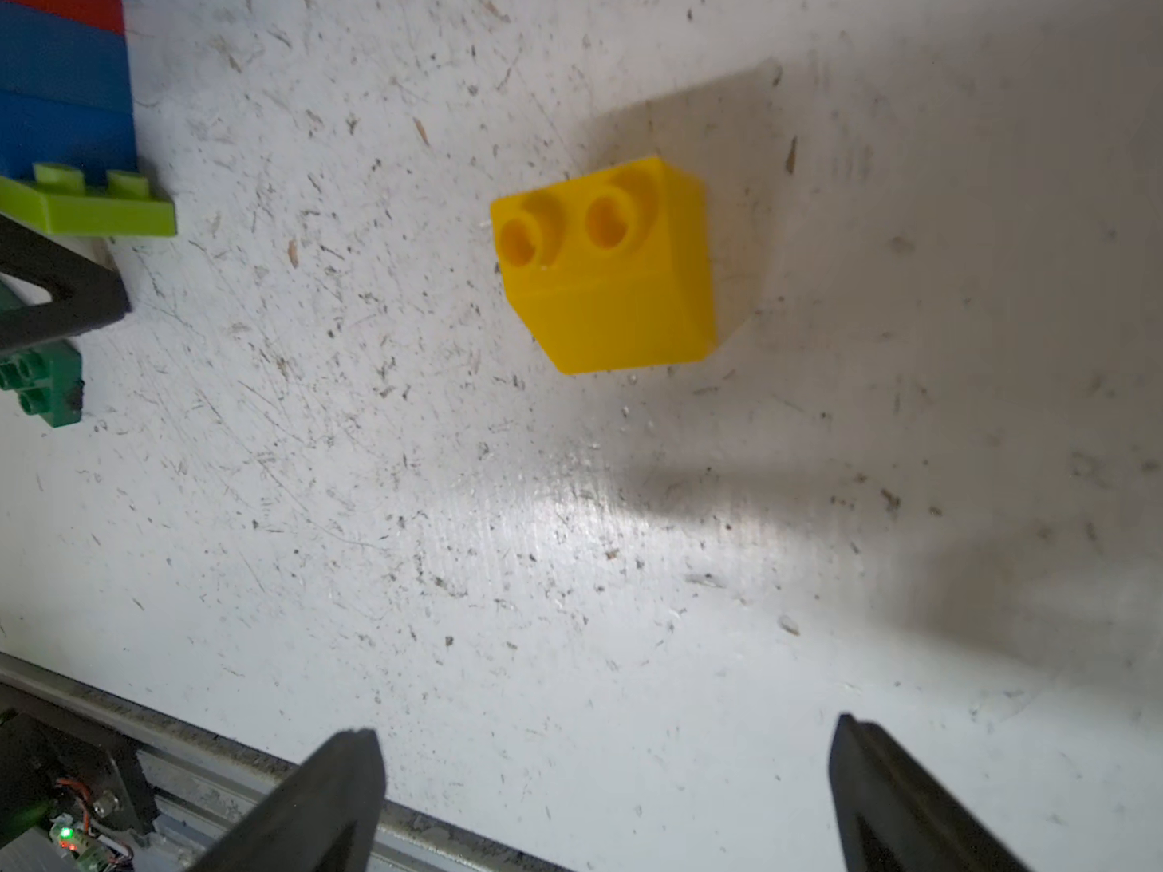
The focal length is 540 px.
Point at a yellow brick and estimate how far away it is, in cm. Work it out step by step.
Location: (597, 241)
Edges: (594, 174), (614, 369)
Apparent size = sqrt((614 - 594)^2 + (369 - 174)^2) = 196 px
True size ≈ 3.4 cm
Depth = focal length * true size / apparent size = 540 * 3.4 / 196 = 9.4 cm
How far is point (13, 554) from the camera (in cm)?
27.3
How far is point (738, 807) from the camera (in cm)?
14.7
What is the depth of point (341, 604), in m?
0.186
